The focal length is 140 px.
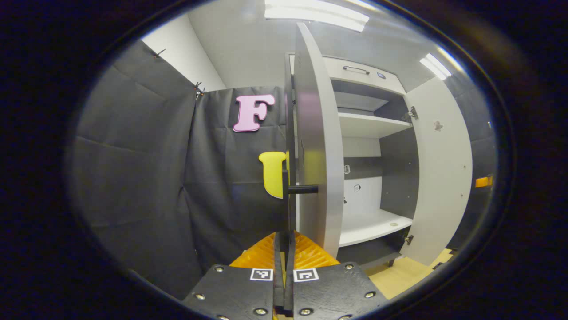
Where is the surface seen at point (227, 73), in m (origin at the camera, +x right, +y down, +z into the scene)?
(-0.968, -1.761, 1.878)

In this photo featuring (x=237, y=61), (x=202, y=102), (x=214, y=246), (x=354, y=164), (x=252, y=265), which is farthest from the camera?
(x=237, y=61)

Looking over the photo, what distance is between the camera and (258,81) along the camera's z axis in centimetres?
220.9

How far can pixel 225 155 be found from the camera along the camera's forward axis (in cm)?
83.3

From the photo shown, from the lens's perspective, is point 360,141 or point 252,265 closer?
point 252,265

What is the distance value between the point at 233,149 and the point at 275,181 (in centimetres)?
34.7

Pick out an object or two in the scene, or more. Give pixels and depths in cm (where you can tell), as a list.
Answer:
- cabinet [368,76]: 31.9 cm
- bottom shelf [370,226]
- top shelf [370,124]

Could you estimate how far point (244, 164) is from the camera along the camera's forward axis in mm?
834

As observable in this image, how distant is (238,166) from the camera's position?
830 mm

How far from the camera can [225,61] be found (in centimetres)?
155.2

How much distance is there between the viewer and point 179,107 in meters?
0.719

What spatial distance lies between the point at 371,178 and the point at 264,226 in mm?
678

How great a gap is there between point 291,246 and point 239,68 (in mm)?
2627

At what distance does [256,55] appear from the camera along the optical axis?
1527 mm

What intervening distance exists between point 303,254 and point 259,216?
0.780 meters

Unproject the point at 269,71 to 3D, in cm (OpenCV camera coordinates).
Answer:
(-22.4, -174.0, 193.7)

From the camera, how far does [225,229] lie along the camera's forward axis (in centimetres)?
76.7

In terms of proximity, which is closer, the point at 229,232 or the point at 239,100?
the point at 229,232
